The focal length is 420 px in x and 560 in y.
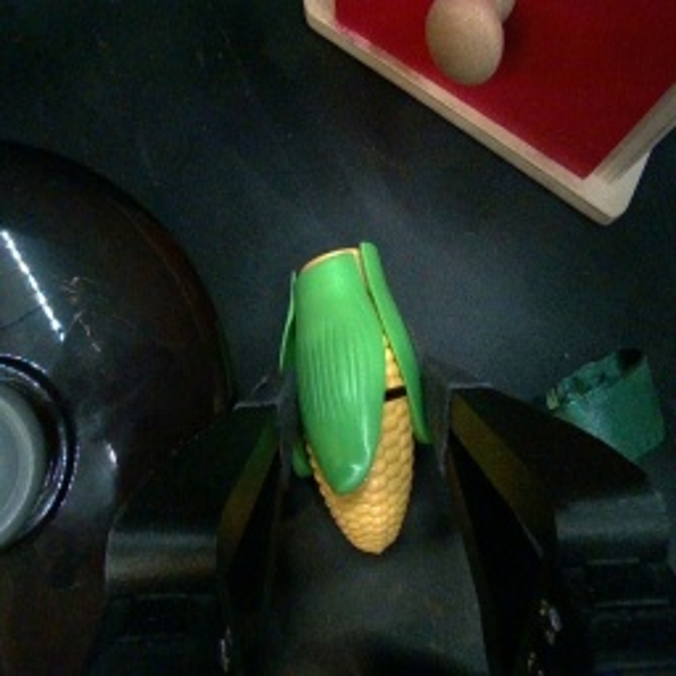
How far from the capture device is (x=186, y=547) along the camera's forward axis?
70 mm

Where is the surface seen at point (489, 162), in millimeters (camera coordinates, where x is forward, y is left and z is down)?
(165, -60, -52)

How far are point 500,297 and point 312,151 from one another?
3.38 inches

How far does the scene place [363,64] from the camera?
0.174 m

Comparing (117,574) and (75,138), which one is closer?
(117,574)

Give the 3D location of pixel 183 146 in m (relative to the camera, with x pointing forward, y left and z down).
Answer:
(0.172, 0.065, -0.059)

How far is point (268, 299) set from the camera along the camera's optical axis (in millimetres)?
160

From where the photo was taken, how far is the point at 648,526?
0.072 meters

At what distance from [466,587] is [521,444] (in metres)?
0.072

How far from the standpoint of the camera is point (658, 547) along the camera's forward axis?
0.235 ft

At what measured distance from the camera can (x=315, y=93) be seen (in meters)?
0.173

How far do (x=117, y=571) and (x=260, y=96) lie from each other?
0.149 meters

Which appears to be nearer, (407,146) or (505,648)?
(505,648)

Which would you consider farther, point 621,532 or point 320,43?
point 320,43

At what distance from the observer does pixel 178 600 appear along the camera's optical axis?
2.76 inches

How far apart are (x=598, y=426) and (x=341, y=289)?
0.091 m

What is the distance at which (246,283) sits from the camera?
162 mm
